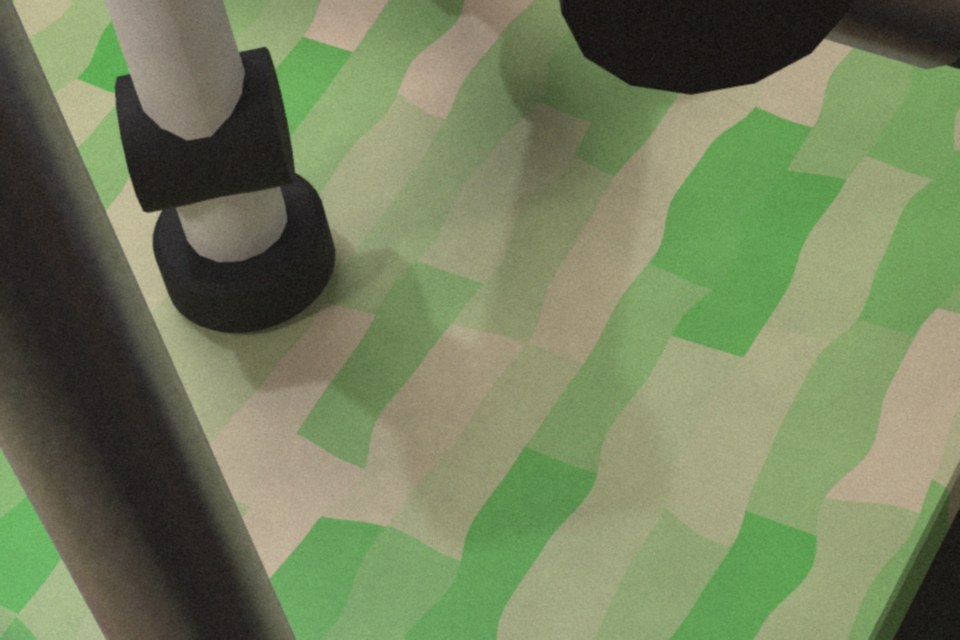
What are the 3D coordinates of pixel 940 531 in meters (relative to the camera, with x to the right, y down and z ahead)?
(0.198, 0.091, 1.115)

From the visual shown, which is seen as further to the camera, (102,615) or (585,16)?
(102,615)

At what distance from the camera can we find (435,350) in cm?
119.6

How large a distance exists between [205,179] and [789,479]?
11.33 inches

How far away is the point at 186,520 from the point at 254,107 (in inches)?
18.73

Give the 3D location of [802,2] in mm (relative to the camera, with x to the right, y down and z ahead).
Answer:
(69, -68, 553)

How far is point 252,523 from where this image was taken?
114.9cm

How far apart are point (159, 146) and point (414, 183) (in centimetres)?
16.7

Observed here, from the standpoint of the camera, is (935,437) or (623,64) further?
(935,437)

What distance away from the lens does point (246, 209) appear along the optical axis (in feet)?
3.869

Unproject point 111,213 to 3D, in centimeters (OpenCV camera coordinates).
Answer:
(-18.2, -5.3, 128.1)

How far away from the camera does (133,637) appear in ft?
2.348

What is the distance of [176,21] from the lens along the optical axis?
1085mm

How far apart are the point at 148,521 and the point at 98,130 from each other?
2.198ft

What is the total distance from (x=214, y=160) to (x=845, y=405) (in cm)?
29.8

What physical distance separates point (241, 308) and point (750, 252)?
237 mm

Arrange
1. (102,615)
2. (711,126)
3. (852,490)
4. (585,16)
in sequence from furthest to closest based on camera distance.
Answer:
(711,126) → (852,490) → (102,615) → (585,16)

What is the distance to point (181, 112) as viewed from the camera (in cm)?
112.5

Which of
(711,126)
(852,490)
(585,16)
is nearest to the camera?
(585,16)

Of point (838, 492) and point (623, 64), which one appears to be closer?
point (623, 64)

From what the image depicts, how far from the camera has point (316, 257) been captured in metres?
1.209

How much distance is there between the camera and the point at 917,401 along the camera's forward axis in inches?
44.84

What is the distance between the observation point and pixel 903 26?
1.883 ft
